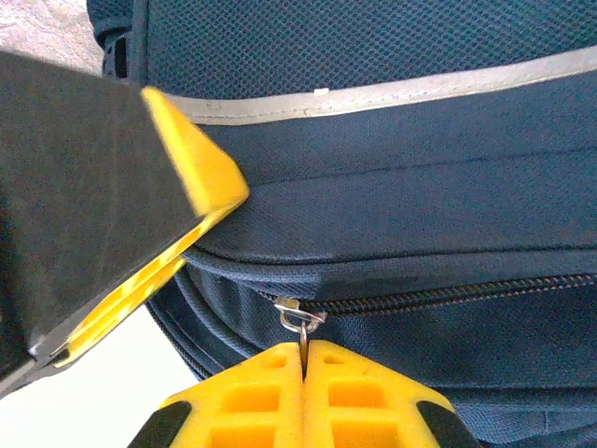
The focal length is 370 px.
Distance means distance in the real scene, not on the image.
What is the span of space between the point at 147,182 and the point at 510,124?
0.091 meters

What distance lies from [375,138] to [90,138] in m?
0.069

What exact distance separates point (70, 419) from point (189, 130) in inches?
8.74

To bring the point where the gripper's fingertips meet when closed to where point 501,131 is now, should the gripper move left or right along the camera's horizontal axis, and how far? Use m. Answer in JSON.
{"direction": "right", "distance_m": 0.052}

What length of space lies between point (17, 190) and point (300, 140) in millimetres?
68

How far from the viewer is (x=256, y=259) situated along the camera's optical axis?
0.298 ft

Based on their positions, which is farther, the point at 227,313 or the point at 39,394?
the point at 39,394

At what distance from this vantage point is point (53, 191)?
0.062 meters

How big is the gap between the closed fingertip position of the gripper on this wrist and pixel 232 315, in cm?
2.7

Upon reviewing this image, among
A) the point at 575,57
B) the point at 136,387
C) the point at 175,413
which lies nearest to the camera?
the point at 175,413

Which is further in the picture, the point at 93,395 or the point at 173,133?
the point at 93,395

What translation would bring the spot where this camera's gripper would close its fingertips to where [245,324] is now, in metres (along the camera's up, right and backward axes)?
(0.006, -0.017, -0.014)

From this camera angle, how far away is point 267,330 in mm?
106

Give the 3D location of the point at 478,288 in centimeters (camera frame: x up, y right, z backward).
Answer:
(-1.6, 4.4, -8.9)

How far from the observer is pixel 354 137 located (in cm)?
10.1

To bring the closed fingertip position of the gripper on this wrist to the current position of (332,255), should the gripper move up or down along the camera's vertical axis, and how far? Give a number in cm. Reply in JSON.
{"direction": "up", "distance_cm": 2.8}

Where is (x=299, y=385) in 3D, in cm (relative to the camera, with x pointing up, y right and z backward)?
(-3.1, 0.0, -6.9)

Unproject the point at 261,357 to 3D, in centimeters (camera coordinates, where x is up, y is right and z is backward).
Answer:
(-3.0, -0.9, -8.2)

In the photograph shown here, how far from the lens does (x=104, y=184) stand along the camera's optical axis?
0.068 metres

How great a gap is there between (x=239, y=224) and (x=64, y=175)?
0.042m

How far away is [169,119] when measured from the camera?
0.260 ft

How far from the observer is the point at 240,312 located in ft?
0.351

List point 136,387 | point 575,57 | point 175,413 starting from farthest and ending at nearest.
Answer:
point 136,387, point 575,57, point 175,413

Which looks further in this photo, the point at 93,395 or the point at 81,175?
the point at 93,395

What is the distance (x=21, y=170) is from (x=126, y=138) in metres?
0.019

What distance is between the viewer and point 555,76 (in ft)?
0.307

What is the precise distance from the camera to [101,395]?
21.7 cm
